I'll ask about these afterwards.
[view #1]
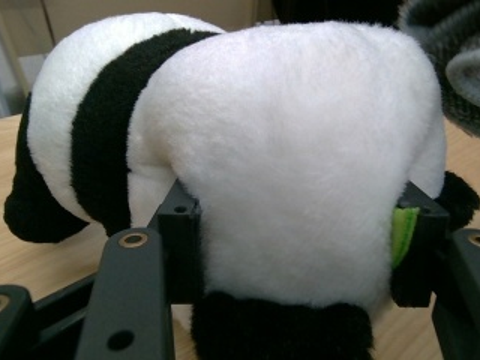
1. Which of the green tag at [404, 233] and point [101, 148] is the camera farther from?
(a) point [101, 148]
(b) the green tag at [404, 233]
(a) point [101, 148]
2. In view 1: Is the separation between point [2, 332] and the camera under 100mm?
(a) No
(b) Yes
(b) Yes
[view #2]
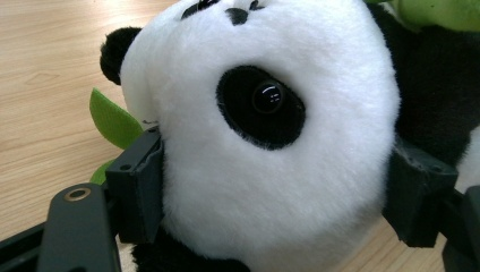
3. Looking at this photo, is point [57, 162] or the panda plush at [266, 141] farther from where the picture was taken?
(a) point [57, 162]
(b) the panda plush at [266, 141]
(a) point [57, 162]
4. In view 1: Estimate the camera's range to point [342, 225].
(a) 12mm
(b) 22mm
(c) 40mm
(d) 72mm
(d) 72mm
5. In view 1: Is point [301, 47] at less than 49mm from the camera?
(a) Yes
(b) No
(b) No
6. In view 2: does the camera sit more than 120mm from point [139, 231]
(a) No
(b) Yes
(a) No
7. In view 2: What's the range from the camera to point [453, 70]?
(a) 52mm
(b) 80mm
(b) 80mm
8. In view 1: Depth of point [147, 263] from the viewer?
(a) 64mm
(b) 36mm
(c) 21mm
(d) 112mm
(a) 64mm
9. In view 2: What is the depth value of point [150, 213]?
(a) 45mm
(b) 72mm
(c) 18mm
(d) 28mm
(b) 72mm
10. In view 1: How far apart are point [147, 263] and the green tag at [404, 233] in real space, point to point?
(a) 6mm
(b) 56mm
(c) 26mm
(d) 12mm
(b) 56mm
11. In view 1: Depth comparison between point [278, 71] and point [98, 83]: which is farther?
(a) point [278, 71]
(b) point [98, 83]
(b) point [98, 83]
